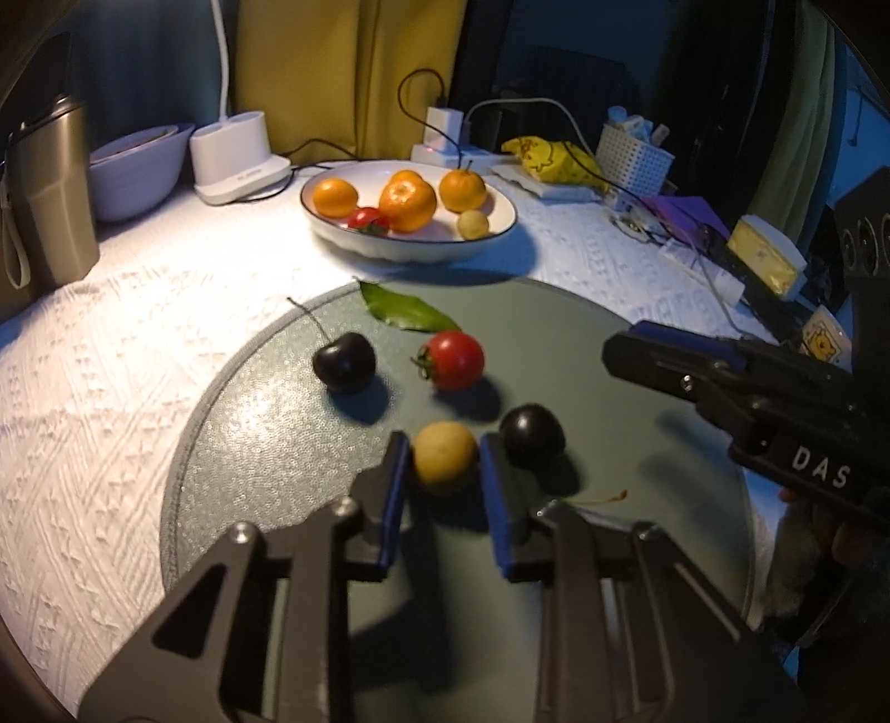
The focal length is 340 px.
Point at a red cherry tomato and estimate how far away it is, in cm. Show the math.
Pixel: (449, 360)
Endpoints: (430, 339), (474, 383)
Size in the image = sqrt((474 - 430)^2 + (383 - 339)^2) = 62 px
True size: about 2.7 cm
Depth = focal length * true size / size in the image = 340 * 2.7 / 62 = 14.8 cm
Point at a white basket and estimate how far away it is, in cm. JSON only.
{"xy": [628, 162], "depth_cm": 39.3}
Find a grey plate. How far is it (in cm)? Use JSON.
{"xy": [443, 638], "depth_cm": 8.8}
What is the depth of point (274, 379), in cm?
14.6
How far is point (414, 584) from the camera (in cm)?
10.1
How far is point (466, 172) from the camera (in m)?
0.269
